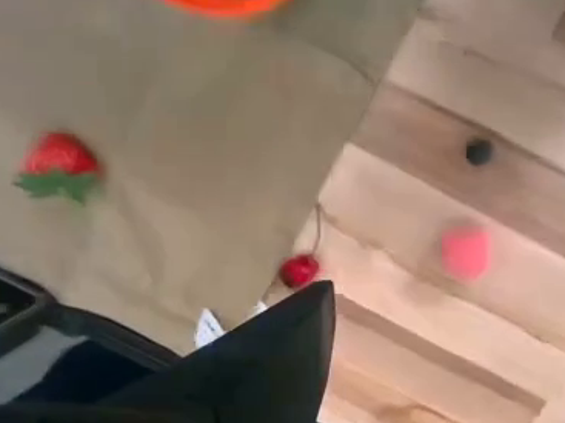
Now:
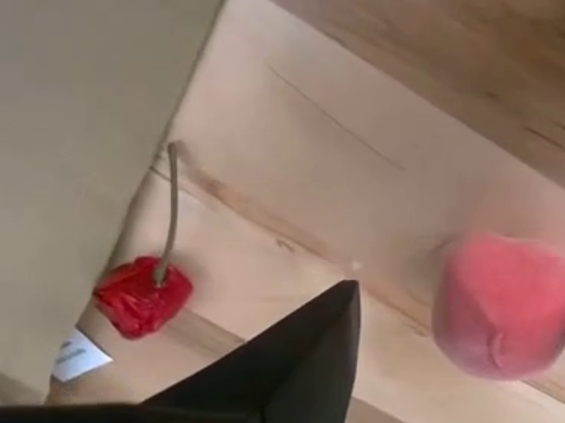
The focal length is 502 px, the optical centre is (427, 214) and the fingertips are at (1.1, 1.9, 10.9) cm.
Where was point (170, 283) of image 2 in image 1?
[314, 263]
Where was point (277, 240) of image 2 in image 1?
[358, 242]
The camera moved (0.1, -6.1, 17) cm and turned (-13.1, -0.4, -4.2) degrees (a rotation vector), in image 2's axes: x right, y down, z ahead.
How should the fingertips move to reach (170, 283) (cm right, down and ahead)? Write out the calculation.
Same point in image 1: (314, 263)
Lens distortion: small
Corrected for the turn = (314, 263) rotated by (13.1, 0.4, 4.2) degrees = (318, 139)
Shift in x = 318 − 170 = 148 px
Pixels from centre = 318 − 427 = -109 px
Depth = (focal length × move right − pixels from centre × move ahead) ÷ shift = (502 × 0.1 − (-109) × 17) ÷ 148 = (50.2 − (-1853)) ÷ 148 = 1903.2 ÷ 148 = 12.9 cm
Right of the camera = (x − centre x) × depth ÷ focal length = (170 − 427) × 12.9 ÷ 502 = -6.6 cm
Down from the camera = (y − centre y) × depth ÷ focal length = (283 − 214) × 12.9 ÷ 502 = 1.8 cm
Offset = (right, down, depth) − fingertips = (-6.6, 1.8, 12.9) − (1.1, 1.9, 10.9) = (-7.7, -0.1, 2.0) cm
Between the fingers? no
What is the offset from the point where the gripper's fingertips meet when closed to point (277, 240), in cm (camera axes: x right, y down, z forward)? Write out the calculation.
Same point in image 1: (358, 242)
Lens distortion: small
Corrected for the turn = (358, 242) rotated by (13.1, 0.4, 4.2) degrees = (363, 121)
Shift in y = 121 − 240 = -119 px
Pixels from centre = 121 − 214 = -93 px
Depth = (focal length × move down − pixels from centre × move ahead) ÷ shift = (502 × (-6.1) − (-93) × 17) ÷ (-119) = (-3062.2 − (-1581)) ÷ (-119) = -1481.2 ÷ (-119) = 12.4 cm
Right of the camera = (x − centre x) × depth ÷ focal length = (277 − 427) × 12.4 ÷ 502 = -3.7 cm
Down from the camera = (y − centre y) × depth ÷ focal length = (240 − 214) × 12.4 ÷ 502 = 0.6 cm
Offset = (right, down, depth) − fingertips = (-3.7, 0.6, 12.4) − (1.1, 1.9, 10.9) = (-4.8, -1.3, 1.5) cm
Between the fingers? no
